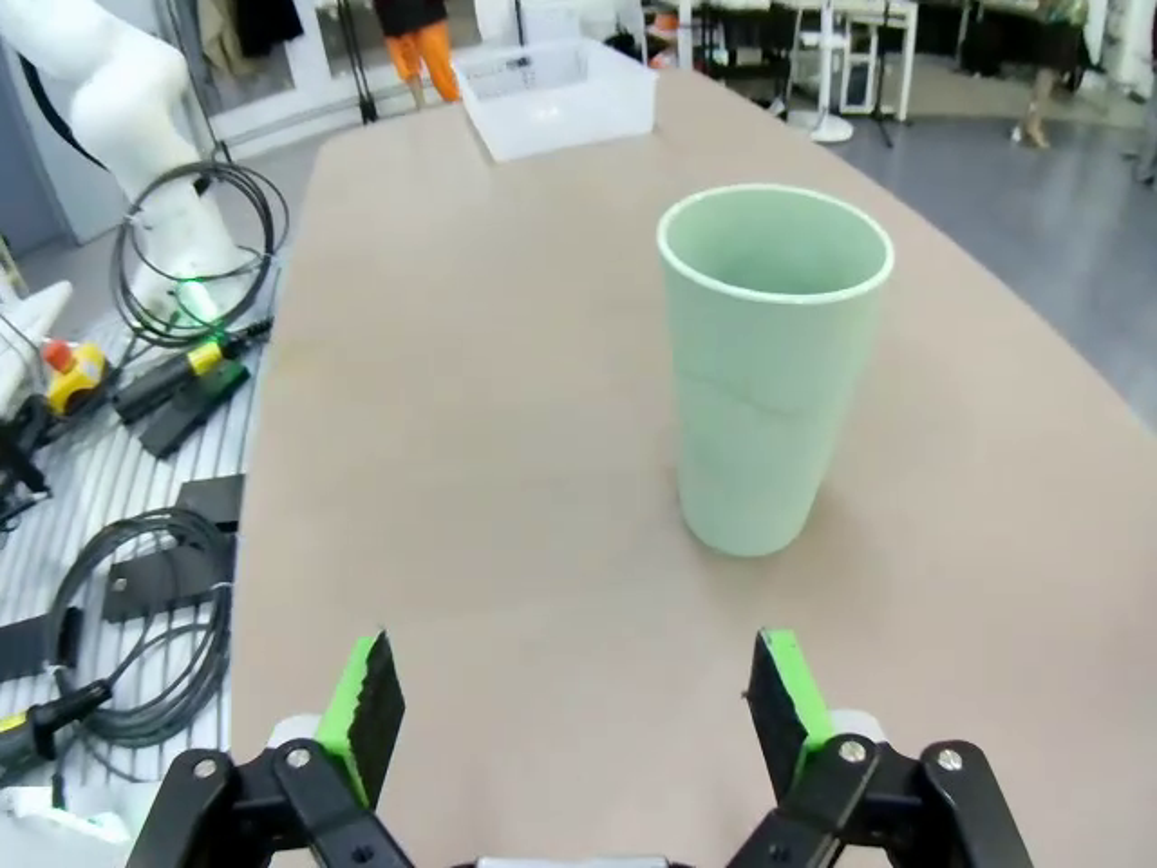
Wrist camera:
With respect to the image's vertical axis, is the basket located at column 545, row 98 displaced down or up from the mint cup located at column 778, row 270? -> Up.
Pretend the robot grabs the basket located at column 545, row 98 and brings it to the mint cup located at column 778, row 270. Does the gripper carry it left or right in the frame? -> Right.
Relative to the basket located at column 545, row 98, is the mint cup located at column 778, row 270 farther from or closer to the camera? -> Closer.
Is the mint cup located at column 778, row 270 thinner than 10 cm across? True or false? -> True.
